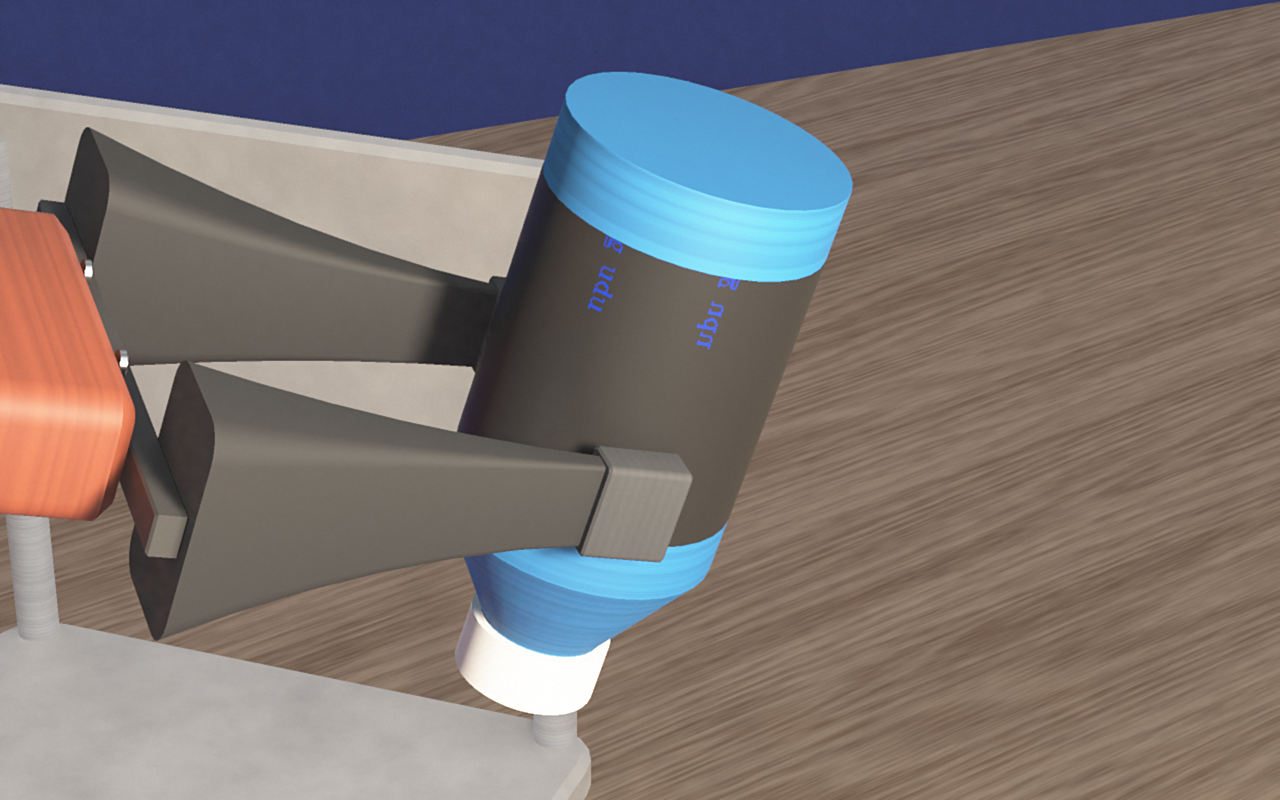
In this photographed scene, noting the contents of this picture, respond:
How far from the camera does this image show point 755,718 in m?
2.710

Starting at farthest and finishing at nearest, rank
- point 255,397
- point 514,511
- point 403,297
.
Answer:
point 403,297 > point 514,511 > point 255,397

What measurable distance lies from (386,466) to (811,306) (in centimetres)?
307.0

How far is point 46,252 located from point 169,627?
0.084 meters

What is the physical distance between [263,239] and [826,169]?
111mm

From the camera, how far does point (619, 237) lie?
0.529 metres

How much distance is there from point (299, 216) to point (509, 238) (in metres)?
0.138

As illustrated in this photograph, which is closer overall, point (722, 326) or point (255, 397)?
point (255, 397)

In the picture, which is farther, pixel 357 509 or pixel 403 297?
pixel 403 297

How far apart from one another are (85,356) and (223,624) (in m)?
2.395

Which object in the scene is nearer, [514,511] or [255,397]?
[255,397]

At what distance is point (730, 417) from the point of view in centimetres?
54.8

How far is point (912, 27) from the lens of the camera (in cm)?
435.7

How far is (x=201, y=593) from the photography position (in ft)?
1.604

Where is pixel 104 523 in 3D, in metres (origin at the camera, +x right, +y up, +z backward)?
(-0.571, -0.132, -3.050)

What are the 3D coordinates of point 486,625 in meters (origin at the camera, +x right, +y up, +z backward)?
(-0.031, -0.046, -0.586)

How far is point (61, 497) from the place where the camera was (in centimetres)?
49.4

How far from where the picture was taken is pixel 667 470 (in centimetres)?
53.8

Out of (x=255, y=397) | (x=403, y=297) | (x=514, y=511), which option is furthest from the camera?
(x=403, y=297)

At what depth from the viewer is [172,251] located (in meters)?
0.556

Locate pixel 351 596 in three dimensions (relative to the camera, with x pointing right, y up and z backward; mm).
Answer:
(-294, -200, -2913)

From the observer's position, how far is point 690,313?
532 millimetres
